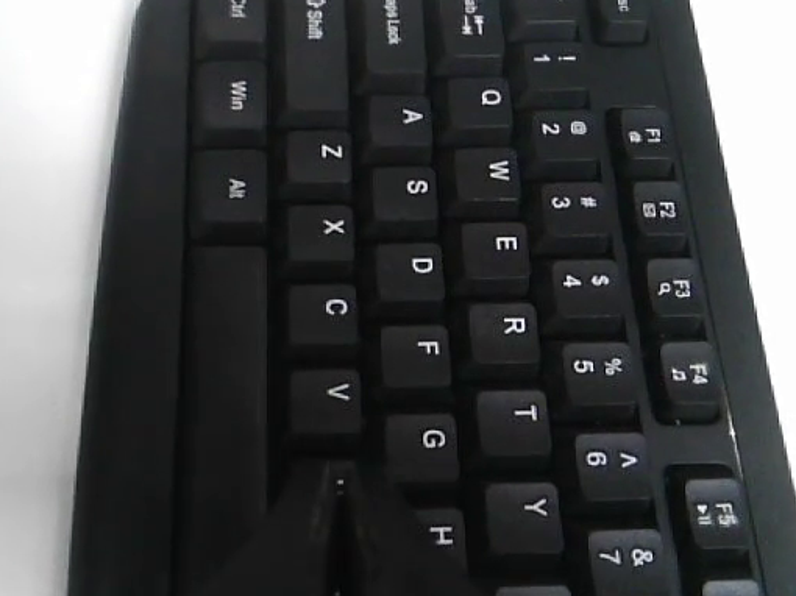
the keyboard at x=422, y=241 offset from fingertips: 2.0 cm right; 3.5 cm up; 6.7 cm forward
